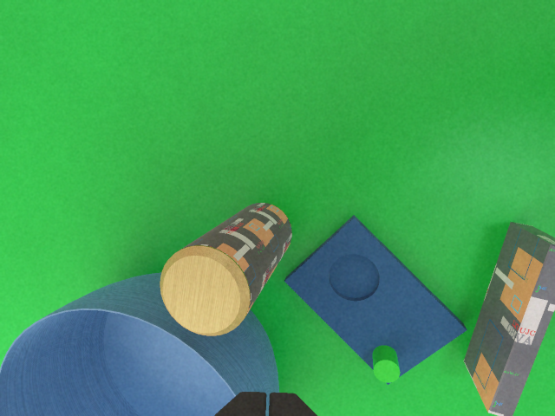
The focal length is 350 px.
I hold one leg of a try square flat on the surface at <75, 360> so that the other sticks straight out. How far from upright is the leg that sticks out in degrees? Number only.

77

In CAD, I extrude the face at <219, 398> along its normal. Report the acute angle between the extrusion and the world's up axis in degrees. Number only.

0

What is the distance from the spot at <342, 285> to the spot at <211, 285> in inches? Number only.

6.1

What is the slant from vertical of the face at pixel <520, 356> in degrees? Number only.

90

